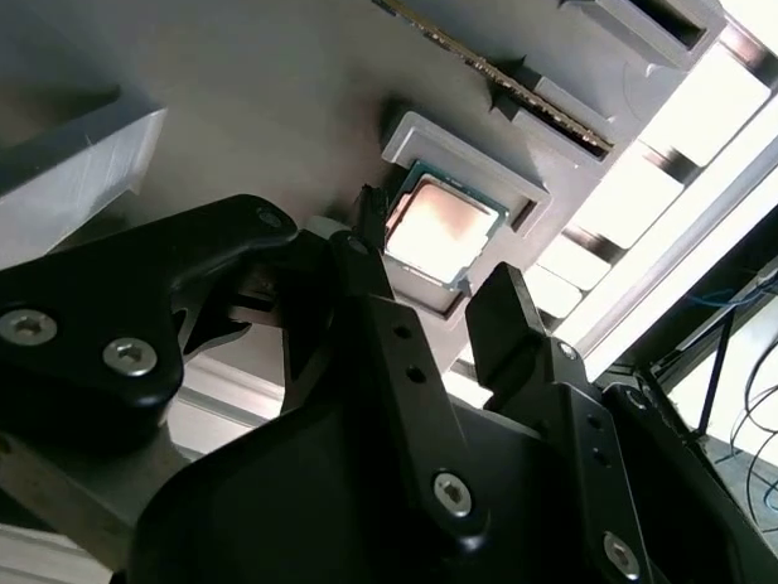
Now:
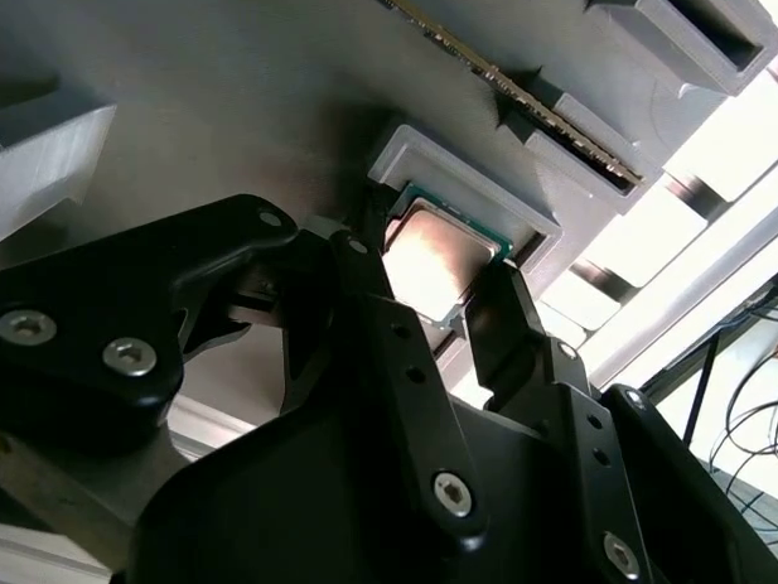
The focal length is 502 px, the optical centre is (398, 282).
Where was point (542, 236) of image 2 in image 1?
[534, 203]
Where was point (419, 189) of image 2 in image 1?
[425, 167]
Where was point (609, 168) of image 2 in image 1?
[585, 138]
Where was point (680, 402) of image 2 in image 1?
[696, 384]
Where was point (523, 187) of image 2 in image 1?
[516, 161]
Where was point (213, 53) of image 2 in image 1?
[248, 60]
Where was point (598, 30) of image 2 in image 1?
[572, 23]
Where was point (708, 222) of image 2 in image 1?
[684, 186]
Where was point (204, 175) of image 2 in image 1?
[242, 165]
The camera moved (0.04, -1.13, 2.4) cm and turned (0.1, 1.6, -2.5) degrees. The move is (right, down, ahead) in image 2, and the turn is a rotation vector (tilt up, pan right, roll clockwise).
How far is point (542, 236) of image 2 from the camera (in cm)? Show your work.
In image 1: (534, 203)
Lens distortion: small
Corrected for the turn = (534, 203) rotated by (-0.1, -1.6, 2.5) degrees = (522, 210)
Shift in y = 210 - 236 = -26 px
Pixels from centre = 210 - 282 = -72 px
Depth = (focal length * move down - pixels from centre * move ahead) / shift = (502 * (-1.13) - (-72) * 2.4) / (-26) = (-567.26 - (-172.8)) / (-26) = -394.46 / (-26) = 15.2 cm
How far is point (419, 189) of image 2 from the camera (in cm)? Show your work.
In image 1: (425, 167)
Lens distortion: small
Corrected for the turn = (425, 167) rotated by (-0.1, -1.6, 2.5) degrees = (416, 169)
Shift in y = 169 - 189 = -20 px
Pixels from centre = 169 - 282 = -113 px
Depth = (focal length * move down - pixels from centre * move ahead) / shift = (502 * (-1.13) - (-113) * 2.4) / (-20) = (-567.26 - (-271.2)) / (-20) = -296.06 / (-20) = 14.8 cm
